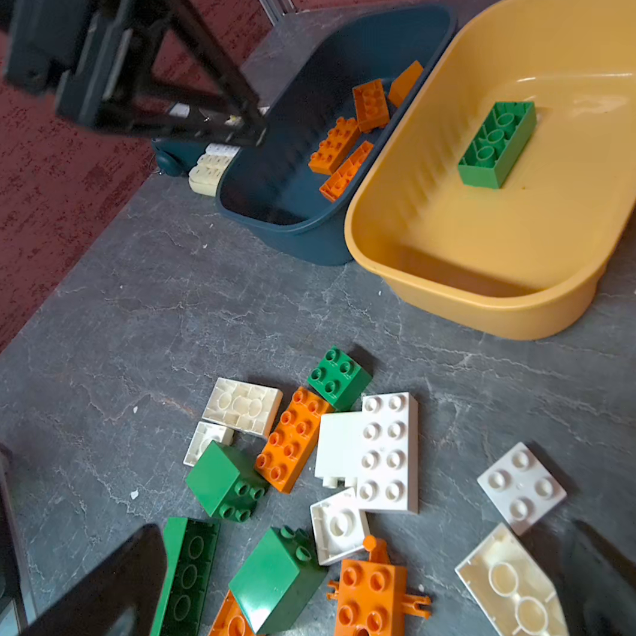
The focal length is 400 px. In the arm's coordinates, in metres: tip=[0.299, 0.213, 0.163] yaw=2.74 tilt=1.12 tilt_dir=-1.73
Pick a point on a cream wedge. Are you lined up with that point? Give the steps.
Cream wedge: at (516, 598)
Spot straight below the gripper: (473, 588)
Gap right in the image ≈ 0.018 m
Gap up in the image ≈ -0.003 m
Image right, in the arm's axes = (cos(yaw), sin(yaw)) = (cos(2.74), sin(2.74)) = (-0.920, 0.391)
Image up, in the arm's axes = (-sin(yaw), cos(yaw)) = (-0.391, -0.920)
Move = gap right × image right + gap up × image up = 0.018 × (-0.920, 0.391) + (-0.003) × (-0.391, -0.920) = (-0.015, 0.010) m
Goal = tip + move = (0.299, 0.213) + (-0.015, 0.010) = (0.284, 0.223) m
Length of the move = √((-0.015)² + 0.010²) = 0.018 m
Lined up (within 0.02 m)? 0.018 < 0.02, so yes
